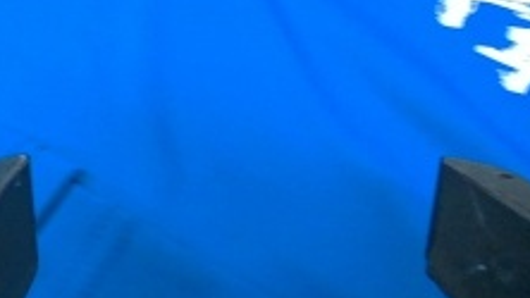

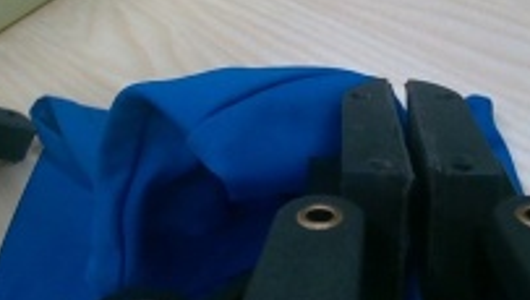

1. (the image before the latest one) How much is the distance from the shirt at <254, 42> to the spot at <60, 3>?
I get 2.6 inches.
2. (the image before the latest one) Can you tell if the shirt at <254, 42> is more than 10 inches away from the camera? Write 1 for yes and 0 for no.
0
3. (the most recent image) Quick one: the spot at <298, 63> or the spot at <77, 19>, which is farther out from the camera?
That would be the spot at <77, 19>.
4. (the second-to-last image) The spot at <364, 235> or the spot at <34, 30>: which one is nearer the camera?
The spot at <364, 235>, by the look of it.
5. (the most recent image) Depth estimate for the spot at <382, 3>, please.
Maybe 11.2 inches.
